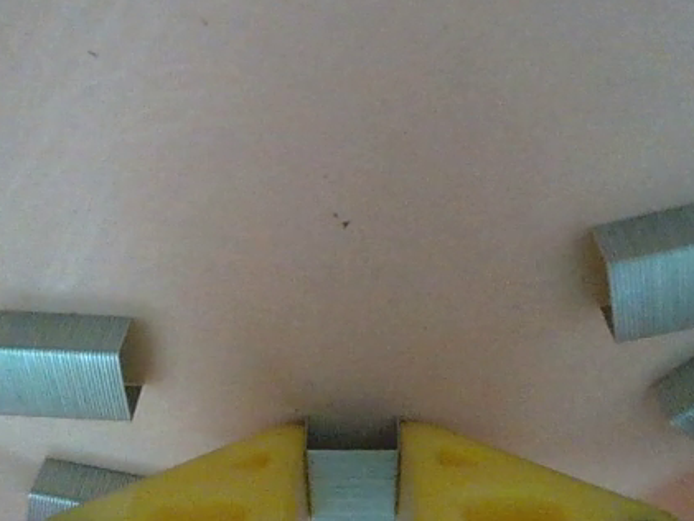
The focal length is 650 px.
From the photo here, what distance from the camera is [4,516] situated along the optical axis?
4.29 inches

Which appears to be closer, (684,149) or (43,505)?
(684,149)

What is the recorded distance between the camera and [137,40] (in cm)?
5.5

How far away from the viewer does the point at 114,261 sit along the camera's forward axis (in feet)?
0.236

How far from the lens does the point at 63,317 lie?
0.077m

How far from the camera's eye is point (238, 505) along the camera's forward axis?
0.071m

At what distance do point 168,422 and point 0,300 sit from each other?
28mm

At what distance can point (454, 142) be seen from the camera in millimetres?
61

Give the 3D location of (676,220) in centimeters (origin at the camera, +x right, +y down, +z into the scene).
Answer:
(3.3, -0.4, 6.6)

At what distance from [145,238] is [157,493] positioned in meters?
0.028

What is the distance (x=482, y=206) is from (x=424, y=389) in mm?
29

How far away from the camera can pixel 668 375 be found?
83 millimetres

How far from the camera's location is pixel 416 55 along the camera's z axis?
0.056m

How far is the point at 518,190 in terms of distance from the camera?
0.212ft

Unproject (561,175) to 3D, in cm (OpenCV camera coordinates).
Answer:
(2.1, -0.8, 6.3)

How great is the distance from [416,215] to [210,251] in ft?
0.074

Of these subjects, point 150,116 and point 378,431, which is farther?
point 378,431

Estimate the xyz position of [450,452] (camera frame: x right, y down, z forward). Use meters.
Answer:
(0.013, 0.024, 0.082)

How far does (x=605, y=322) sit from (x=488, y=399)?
0.020m

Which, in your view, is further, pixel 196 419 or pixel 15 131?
pixel 196 419
